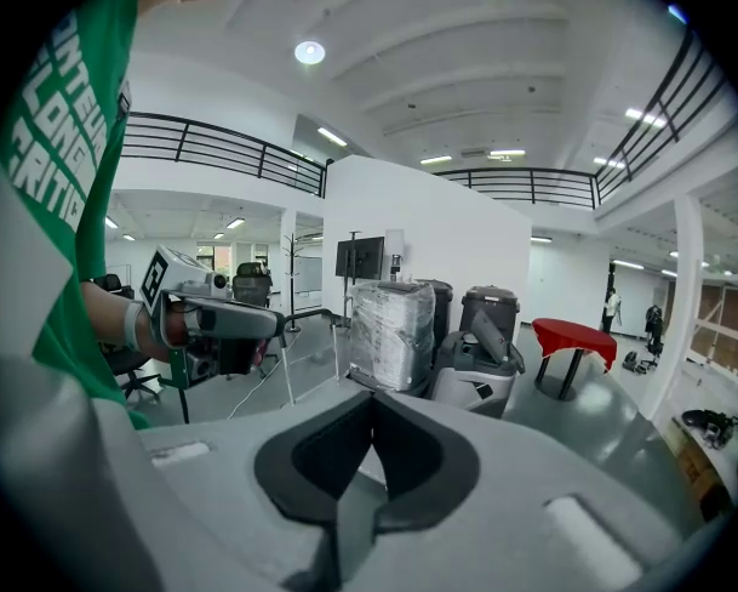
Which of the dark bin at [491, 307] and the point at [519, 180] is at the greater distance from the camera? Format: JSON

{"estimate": "point at [519, 180]"}

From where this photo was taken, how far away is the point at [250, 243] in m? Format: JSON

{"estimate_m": 7.0}

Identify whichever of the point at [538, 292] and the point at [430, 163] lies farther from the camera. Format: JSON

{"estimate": "point at [430, 163]"}

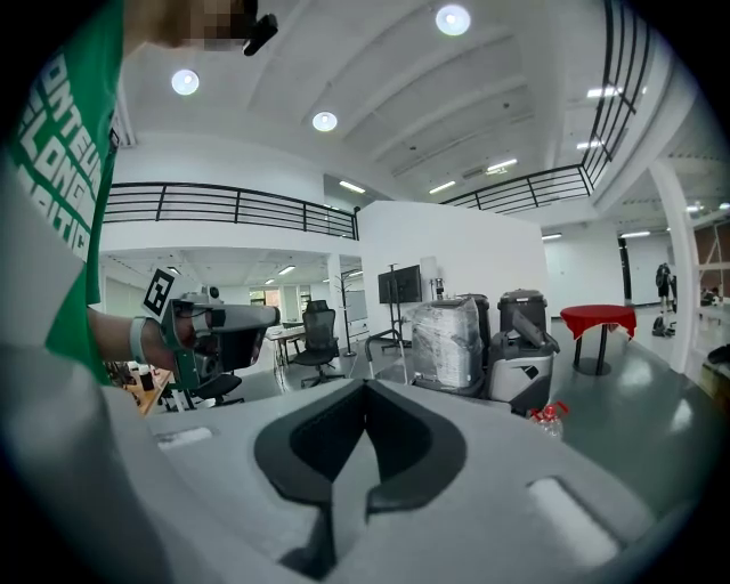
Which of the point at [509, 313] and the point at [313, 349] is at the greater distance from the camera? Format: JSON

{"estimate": "point at [313, 349]"}

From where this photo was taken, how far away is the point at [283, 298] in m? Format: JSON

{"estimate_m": 7.9}

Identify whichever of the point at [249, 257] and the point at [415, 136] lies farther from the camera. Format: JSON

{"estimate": "point at [415, 136]"}

